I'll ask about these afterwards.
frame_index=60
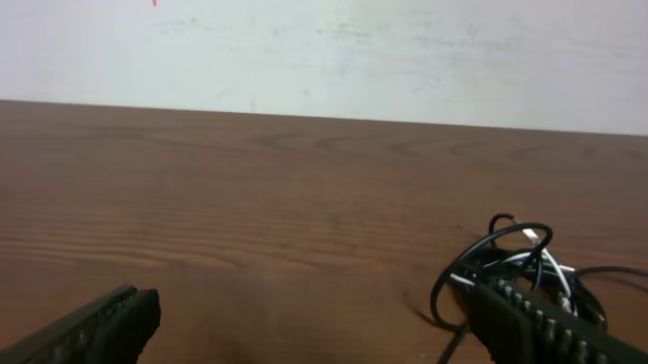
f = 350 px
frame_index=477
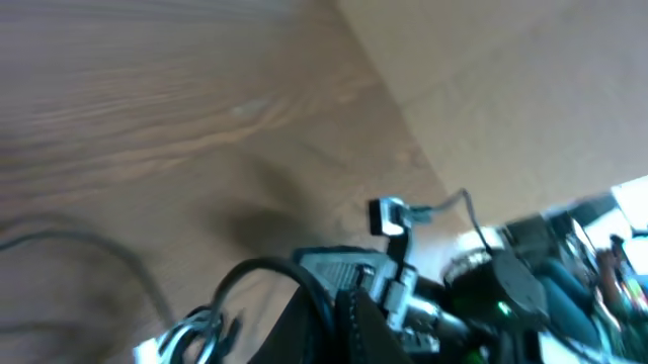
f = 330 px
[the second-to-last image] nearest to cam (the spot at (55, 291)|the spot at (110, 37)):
the spot at (55, 291)
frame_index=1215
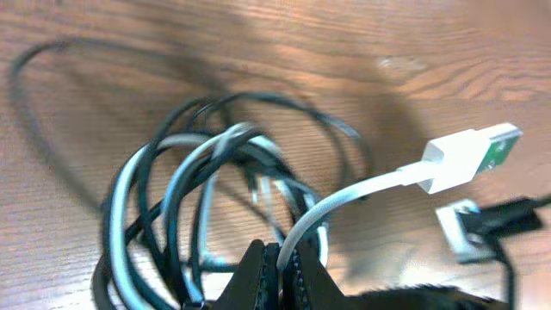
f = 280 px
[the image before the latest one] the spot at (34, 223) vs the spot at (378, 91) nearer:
the spot at (34, 223)
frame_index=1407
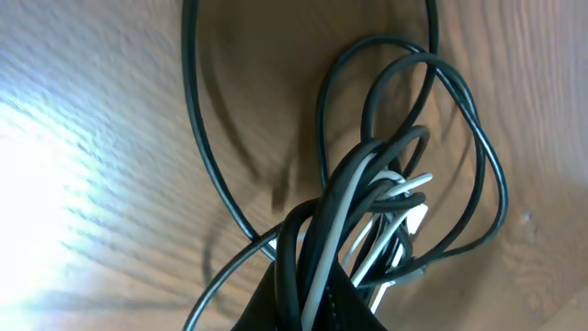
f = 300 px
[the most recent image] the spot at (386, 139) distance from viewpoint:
0.187 m
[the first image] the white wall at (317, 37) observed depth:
0.538 m
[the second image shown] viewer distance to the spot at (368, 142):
0.740 m
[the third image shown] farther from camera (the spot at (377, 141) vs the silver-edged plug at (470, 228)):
the spot at (377, 141)
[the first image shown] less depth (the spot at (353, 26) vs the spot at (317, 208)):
the spot at (317, 208)
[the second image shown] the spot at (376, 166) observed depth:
0.724 m
